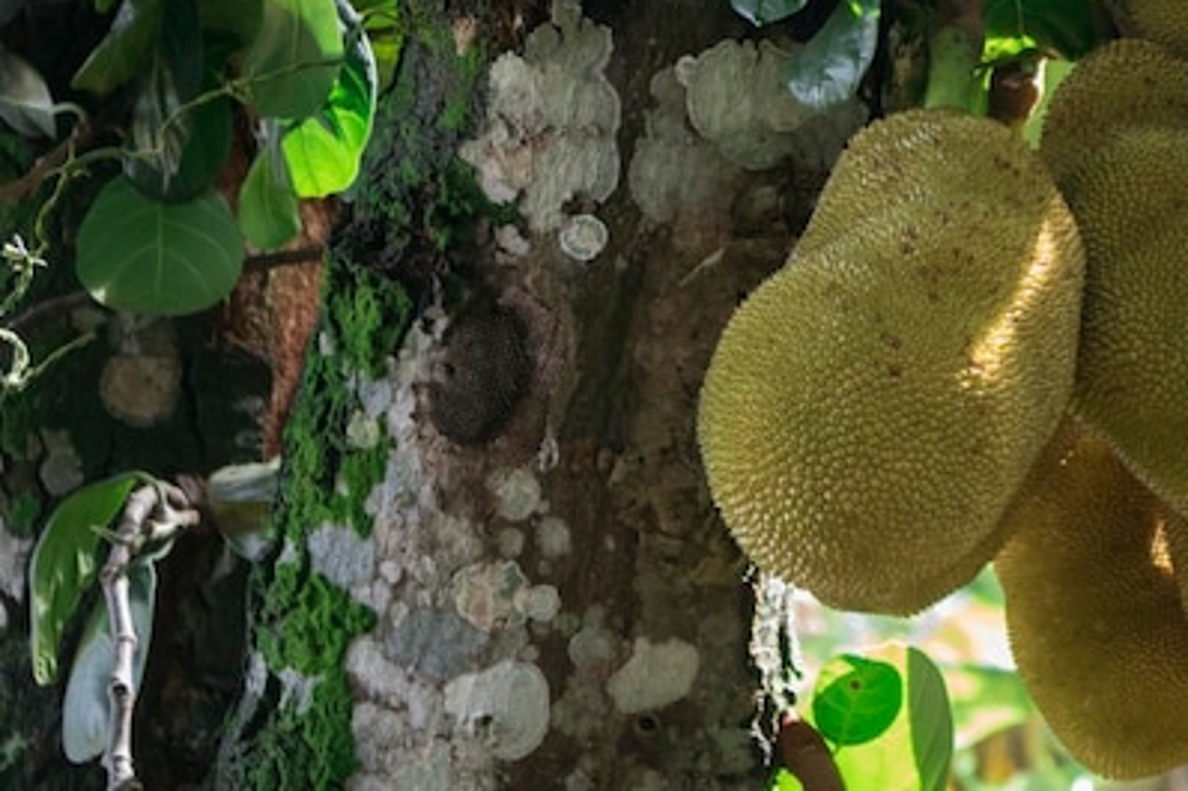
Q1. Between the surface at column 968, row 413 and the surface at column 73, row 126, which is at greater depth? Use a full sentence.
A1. Ranking the surface at column 968, row 413 and the surface at column 73, row 126 by depth, the farther comes out as the surface at column 73, row 126.

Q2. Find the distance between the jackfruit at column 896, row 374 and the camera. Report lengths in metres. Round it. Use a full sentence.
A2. Seen from the camera, the jackfruit at column 896, row 374 lies at a depth of 1.9 m.

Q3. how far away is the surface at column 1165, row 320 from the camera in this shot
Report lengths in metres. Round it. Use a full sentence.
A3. The range from the camera to the surface at column 1165, row 320 is 2.0 m.

